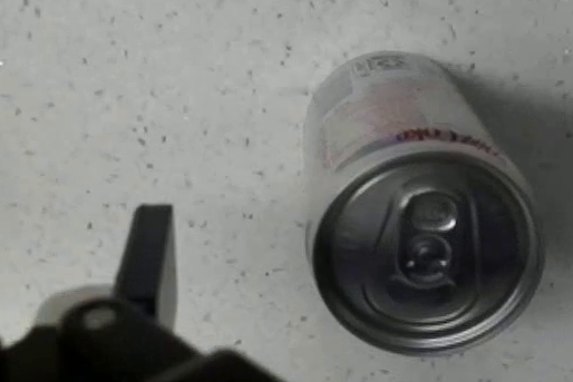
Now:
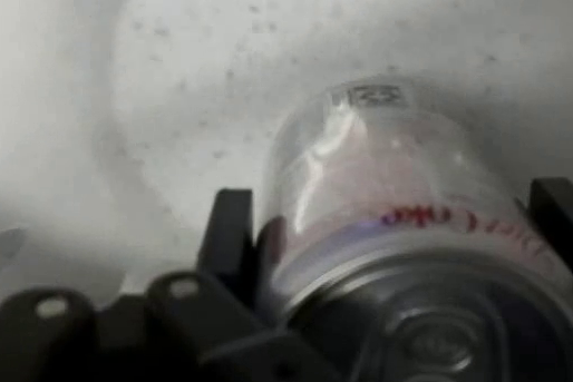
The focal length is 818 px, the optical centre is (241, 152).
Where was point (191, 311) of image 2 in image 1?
on the gripper
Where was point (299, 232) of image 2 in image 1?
moved
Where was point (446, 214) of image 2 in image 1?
moved
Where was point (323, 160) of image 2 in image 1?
moved
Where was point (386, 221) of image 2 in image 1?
moved
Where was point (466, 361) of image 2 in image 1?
moved
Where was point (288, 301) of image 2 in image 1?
moved
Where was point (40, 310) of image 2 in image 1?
on the gripper
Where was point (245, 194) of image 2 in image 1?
on the gripper
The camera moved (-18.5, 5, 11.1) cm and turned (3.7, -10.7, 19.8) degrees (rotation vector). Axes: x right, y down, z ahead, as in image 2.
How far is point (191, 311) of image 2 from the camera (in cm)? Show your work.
In image 1: it moves with the camera, so can't triangulate
Estimated depth ≈ 11.8 cm
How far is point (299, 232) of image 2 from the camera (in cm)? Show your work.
In image 1: it moved, so can't triangulate
Estimated depth ≈ 13.3 cm
